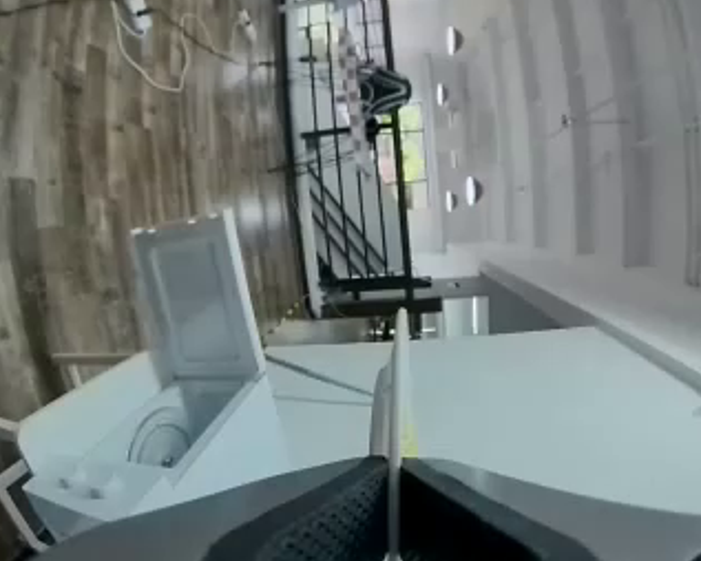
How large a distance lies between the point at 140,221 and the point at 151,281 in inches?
27.20

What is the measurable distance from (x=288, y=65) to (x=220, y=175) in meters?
1.682

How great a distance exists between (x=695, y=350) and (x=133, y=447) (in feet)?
6.528

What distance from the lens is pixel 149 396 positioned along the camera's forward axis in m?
0.664

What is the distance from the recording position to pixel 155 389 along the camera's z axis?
69.0cm

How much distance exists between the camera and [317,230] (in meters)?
3.367

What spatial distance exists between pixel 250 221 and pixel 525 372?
1.819 m

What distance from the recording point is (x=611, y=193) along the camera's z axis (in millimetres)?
3085

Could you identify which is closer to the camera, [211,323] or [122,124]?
[211,323]

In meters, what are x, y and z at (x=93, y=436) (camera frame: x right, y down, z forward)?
(-0.474, 0.275, 0.501)

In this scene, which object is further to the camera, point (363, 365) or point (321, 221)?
point (321, 221)

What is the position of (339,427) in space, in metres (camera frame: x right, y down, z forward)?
(-0.043, 0.498, 1.074)

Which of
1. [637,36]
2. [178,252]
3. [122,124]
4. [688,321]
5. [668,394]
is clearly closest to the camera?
[178,252]

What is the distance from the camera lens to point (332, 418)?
44.73 inches

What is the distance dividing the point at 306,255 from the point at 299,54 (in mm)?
1872

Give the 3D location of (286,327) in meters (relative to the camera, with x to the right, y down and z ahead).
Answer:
(-0.499, 0.366, 2.562)

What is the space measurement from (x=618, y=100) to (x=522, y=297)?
244.2cm

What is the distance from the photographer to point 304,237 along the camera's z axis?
301.5 centimetres

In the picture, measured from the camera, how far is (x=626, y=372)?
3.591 ft

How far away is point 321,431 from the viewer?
3.466 feet

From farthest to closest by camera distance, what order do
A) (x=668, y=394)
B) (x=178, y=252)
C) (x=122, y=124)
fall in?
(x=122, y=124), (x=668, y=394), (x=178, y=252)

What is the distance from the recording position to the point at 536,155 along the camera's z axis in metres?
4.100

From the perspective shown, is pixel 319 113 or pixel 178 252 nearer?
pixel 178 252
